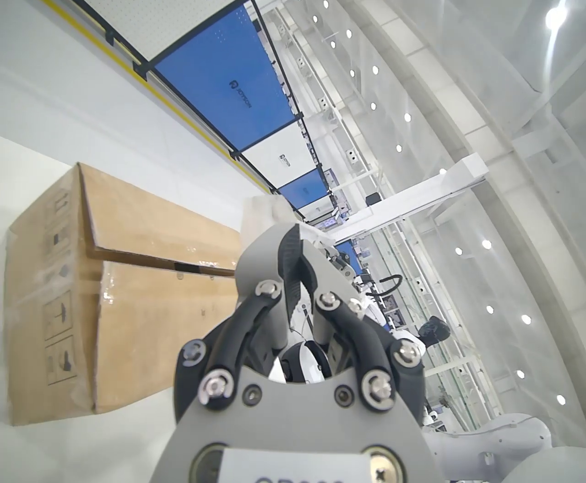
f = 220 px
<question>How far is it from the point at (x=526, y=284) over to the box located at (x=115, y=283)? Roughly is fine.</question>
<answer>That's roughly 6.3m.</answer>
<question>whether the point at (x=245, y=142) is farther from the viewer than the box located at (x=115, y=283)</question>
<answer>yes</answer>
<question>Need the closer of the point at (x=526, y=284) and the point at (x=288, y=239) to the camera.</question>
<answer>The point at (x=288, y=239) is nearer the lens.</answer>
<question>Tell me how far into the scene the point at (x=310, y=109) sits, measured from the camera. Roughly is fine.</question>
<answer>I'd say 5.8m.</answer>
